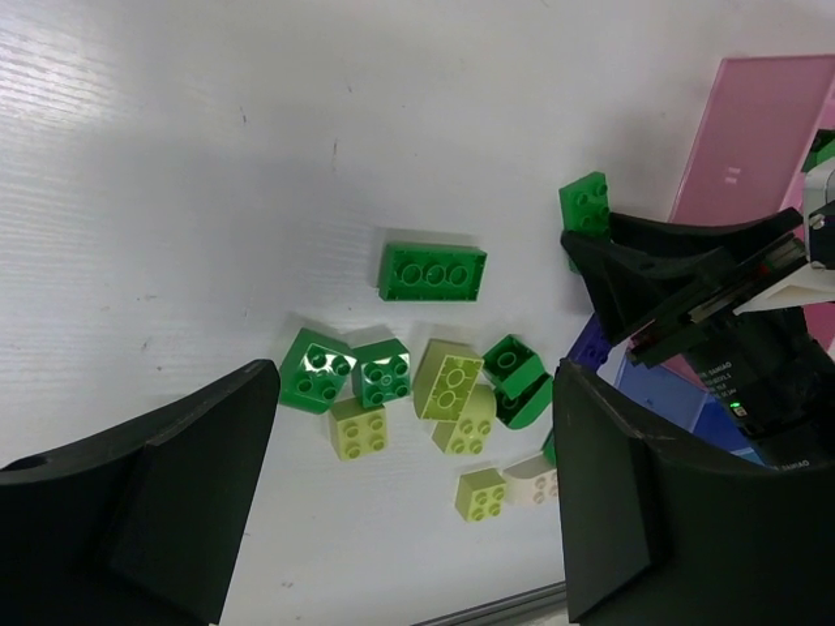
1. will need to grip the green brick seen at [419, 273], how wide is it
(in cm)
About 3.5 cm.
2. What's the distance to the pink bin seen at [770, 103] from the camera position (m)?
About 0.325 m.
